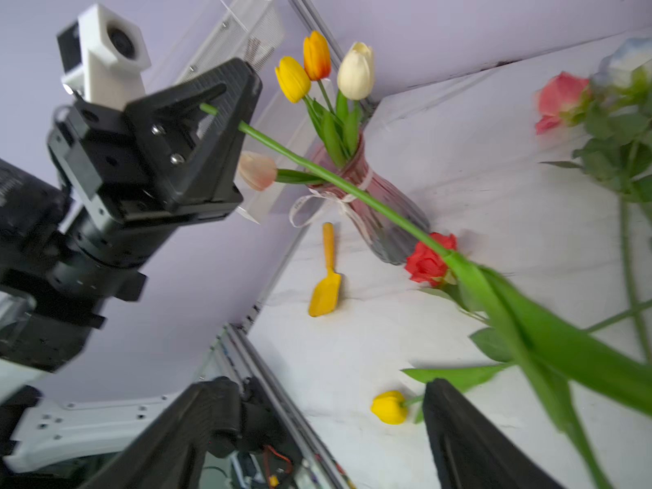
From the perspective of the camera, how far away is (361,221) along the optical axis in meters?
0.39

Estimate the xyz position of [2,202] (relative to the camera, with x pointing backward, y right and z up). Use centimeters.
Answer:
(-15.7, -19.6, 2.4)

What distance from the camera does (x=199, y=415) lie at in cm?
8.7

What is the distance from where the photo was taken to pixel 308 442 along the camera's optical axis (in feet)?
1.43

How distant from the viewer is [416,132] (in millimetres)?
612

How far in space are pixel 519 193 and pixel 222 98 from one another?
1.377ft

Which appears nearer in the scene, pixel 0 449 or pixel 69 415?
pixel 0 449

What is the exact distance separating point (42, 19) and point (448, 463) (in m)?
0.73

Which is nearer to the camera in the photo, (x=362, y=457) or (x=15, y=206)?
(x=15, y=206)

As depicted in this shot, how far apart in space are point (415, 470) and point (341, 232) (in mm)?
403

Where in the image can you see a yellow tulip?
[292,80]

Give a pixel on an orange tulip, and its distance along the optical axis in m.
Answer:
(316,56), 0.307 m

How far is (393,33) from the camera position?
612mm

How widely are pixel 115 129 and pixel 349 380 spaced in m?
0.42

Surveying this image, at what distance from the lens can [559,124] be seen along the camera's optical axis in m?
0.40

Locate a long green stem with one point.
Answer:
[395, 219]

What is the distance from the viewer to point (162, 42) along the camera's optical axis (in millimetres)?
522

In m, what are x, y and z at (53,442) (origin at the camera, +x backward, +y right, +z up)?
(-0.315, -0.323, -0.219)

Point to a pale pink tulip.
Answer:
(257, 170)

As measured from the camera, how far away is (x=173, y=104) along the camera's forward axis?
0.15 metres

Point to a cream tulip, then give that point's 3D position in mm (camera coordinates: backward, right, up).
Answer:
(355, 70), at (-250, 26, 149)
